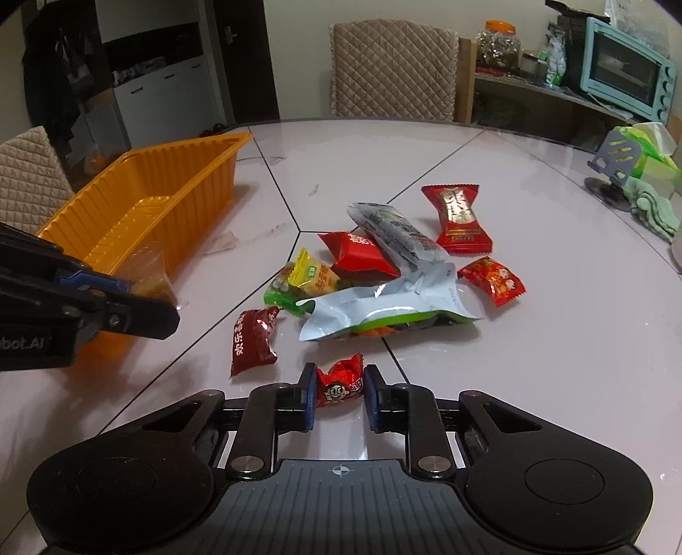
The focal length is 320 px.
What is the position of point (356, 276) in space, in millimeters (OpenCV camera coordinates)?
(10, -13, 209)

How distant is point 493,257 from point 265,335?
0.621ft

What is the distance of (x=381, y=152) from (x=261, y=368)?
1.067 ft

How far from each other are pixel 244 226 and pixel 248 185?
87 mm

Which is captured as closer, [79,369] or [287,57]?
[79,369]

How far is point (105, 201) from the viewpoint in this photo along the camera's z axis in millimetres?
308

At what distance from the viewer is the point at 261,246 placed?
0.27 metres

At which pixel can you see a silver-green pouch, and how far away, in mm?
(384, 310), 182 mm

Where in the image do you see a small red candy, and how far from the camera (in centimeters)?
(340,383), 13.4 centimeters

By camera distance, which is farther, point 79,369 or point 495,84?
point 495,84

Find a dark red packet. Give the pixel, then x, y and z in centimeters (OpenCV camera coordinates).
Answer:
[255,340], at (-5.2, 2.7, 18.7)

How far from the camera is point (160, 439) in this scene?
59 mm

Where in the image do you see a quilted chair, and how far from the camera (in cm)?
(392, 71), 86.4 cm

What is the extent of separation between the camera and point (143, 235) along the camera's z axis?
0.603 ft

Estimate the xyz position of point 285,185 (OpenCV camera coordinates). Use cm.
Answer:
(-6.3, -12.6, 34.4)

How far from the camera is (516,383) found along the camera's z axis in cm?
16.9

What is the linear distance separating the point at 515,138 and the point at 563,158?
92 mm

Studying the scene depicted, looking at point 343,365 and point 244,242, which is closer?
point 343,365

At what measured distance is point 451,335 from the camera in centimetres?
19.7

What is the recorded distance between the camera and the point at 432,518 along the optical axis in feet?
0.14

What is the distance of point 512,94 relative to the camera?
980 millimetres

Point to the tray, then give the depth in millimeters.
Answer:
[141, 214], 335 millimeters
